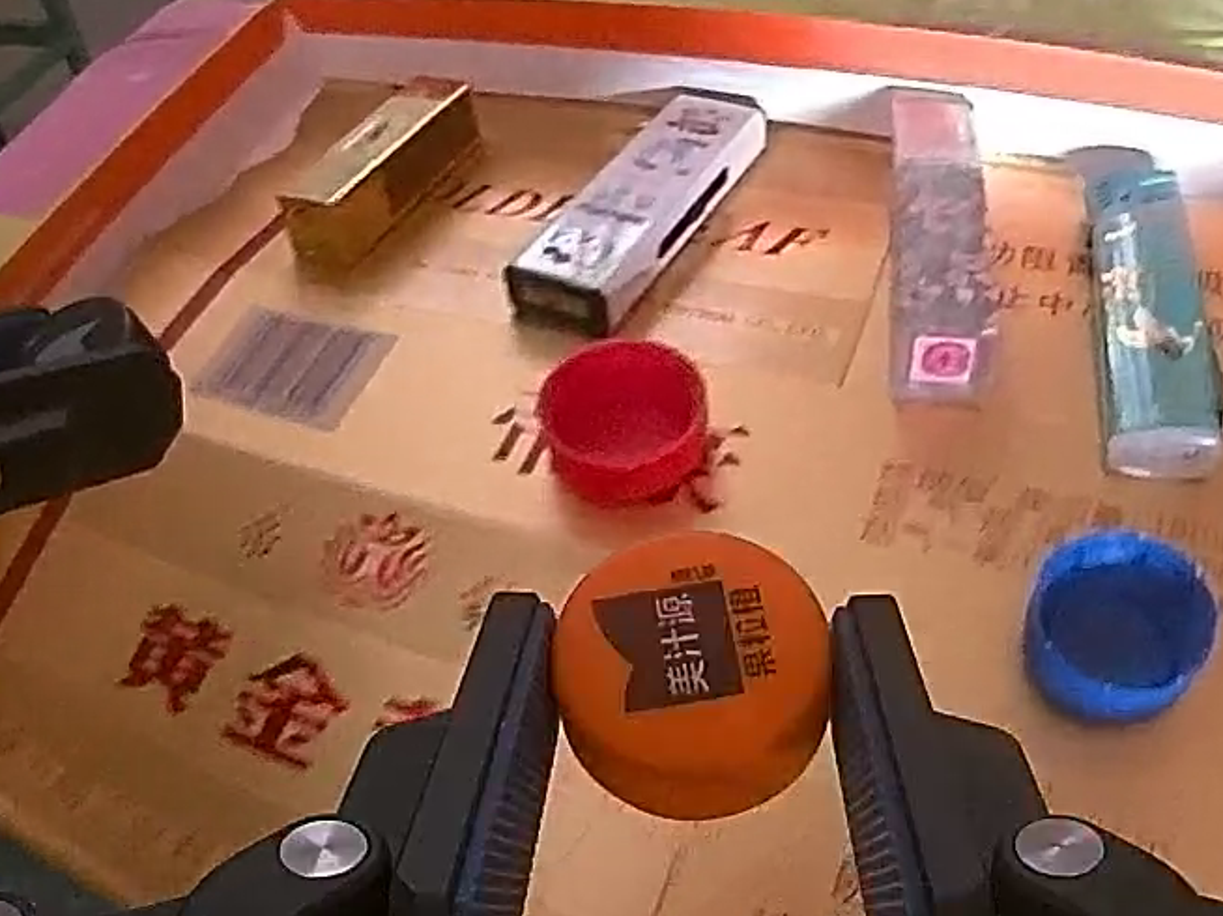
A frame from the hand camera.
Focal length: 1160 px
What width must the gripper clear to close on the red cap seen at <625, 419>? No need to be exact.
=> Approximately 3 cm.
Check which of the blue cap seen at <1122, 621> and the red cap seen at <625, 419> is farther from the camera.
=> The red cap.
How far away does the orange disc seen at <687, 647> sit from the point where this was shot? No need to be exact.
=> Approximately 12 cm.
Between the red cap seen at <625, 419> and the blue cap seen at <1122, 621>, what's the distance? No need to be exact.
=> Approximately 10 cm.
